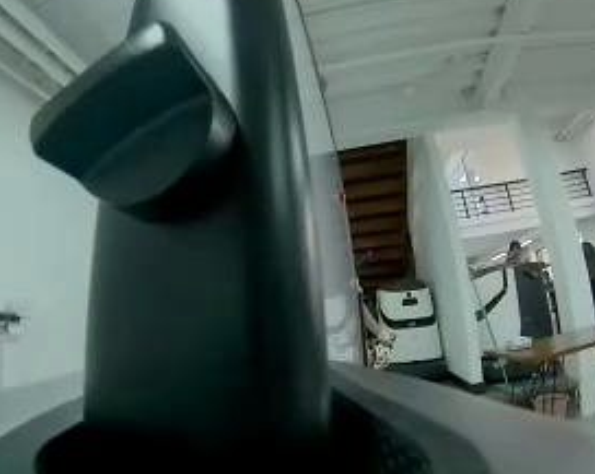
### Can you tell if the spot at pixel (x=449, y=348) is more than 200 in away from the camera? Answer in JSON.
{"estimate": false}

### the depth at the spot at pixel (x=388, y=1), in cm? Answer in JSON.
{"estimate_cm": 176.3}

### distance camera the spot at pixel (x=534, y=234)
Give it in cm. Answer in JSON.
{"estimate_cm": 540.0}

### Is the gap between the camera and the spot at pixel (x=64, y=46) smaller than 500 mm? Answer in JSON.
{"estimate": false}

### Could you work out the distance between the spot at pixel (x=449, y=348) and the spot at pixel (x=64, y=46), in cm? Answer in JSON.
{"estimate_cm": 378.1}

